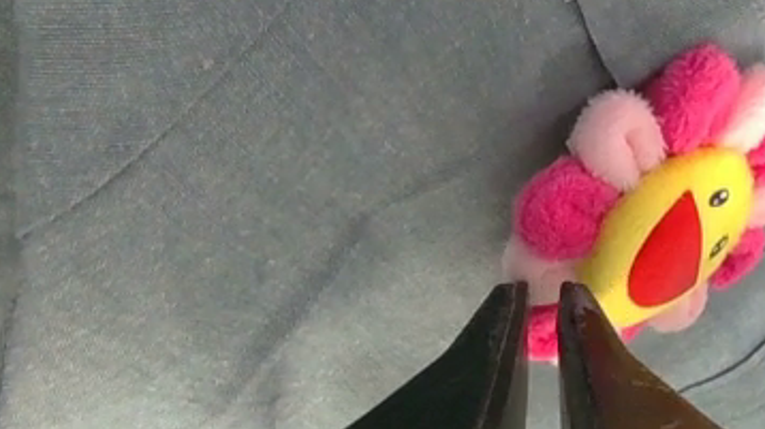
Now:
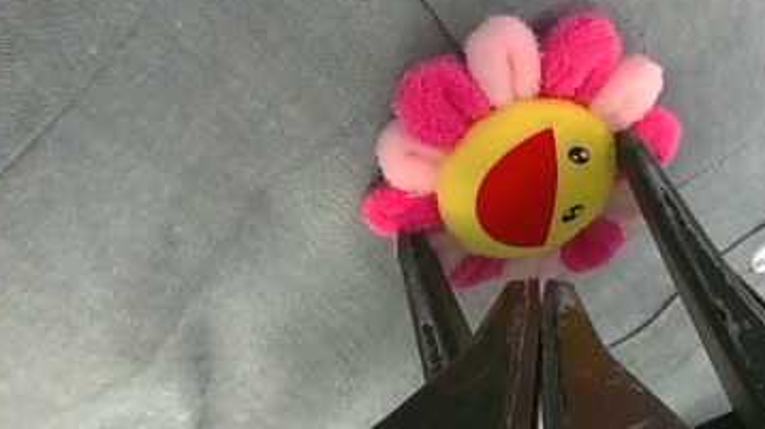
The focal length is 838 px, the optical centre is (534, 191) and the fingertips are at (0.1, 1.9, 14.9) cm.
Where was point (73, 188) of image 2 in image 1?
[165, 223]
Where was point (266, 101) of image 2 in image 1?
[385, 120]
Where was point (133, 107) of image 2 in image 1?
[245, 131]
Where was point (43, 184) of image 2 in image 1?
[131, 217]
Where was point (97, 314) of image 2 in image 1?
[174, 360]
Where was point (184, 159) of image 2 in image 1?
[291, 187]
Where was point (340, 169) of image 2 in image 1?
[455, 202]
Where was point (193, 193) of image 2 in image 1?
[292, 223]
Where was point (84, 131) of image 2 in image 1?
[185, 158]
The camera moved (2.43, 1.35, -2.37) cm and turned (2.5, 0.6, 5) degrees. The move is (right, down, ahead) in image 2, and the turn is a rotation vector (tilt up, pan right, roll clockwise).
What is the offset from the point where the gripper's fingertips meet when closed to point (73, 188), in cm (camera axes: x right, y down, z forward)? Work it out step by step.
Match in image 1: (165, 223)
Lens distortion: small
Without the rotation = (165, 223) rotated by (-2.5, -0.6, -5) degrees = (159, 293)
Shift in y = 293 - 188 = 105 px
Pixels from centre = 293 - 191 = 102 px
Depth = (focal length · move down - pixels from centre · move ahead) / shift = (838 · 1.35 - 102 · (-2.37)) / 105 = (1131.3 - (-241.74)) / 105 = 1373.04 / 105 = 13.1 cm
Right of the camera = (x - centre x) · depth / focal length = (73 - 534) · 13.1 / 838 = -7.2 cm
Down from the camera = (y - centre y) · depth / focal length = (188 - 191) · 13.1 / 838 = 0.0 cm
From the fingertips = (right, down, depth) - fingertips = (-7.2, 0.0, 13.1) - (0.1, 1.9, 14.9) = (-7.3, -1.9, -1.8) cm
Between the fingers? no
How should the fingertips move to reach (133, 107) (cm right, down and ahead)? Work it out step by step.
Match in image 1: (245, 131)
Lens distortion: small
Without the rotation = (245, 131) rotated by (-2.5, -0.6, -5) degrees = (233, 193)
Shift in x = 233 - 133 = 100 px
Pixels from centre = 233 - 534 = -301 px
Depth = (focal length · move right - pixels from centre · move ahead) / shift = (838 · 2.43 - (-301) · (-2.37)) / 100 = (2036.34 - 713.37) / 100 = 1322.97 / 100 = 13.2 cm
Right of the camera = (x - centre x) · depth / focal length = (133 - 534) · 13.2 / 838 = -6.3 cm
Down from the camera = (y - centre y) · depth / focal length = (107 - 191) · 13.2 / 838 = -1.3 cm
From the fingertips = (right, down, depth) - fingertips = (-6.3, -1.3, 13.2) - (0.1, 1.9, 14.9) = (-6.4, -3.2, -1.7) cm
Between the fingers? no
